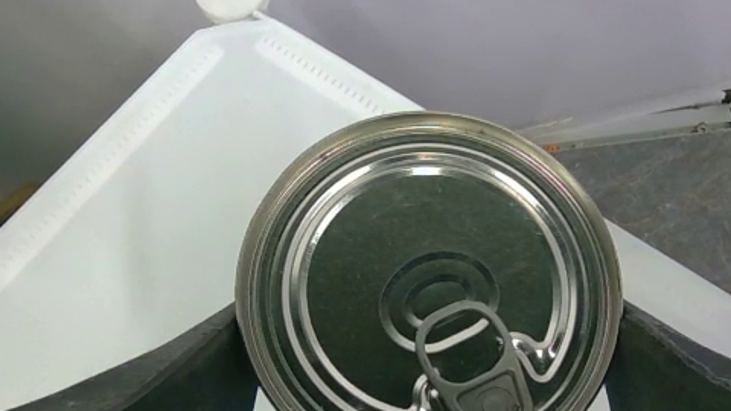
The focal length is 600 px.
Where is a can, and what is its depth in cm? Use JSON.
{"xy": [430, 280], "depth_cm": 12.2}
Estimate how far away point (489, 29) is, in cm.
45.2
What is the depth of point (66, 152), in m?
0.475
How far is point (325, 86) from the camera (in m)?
0.271
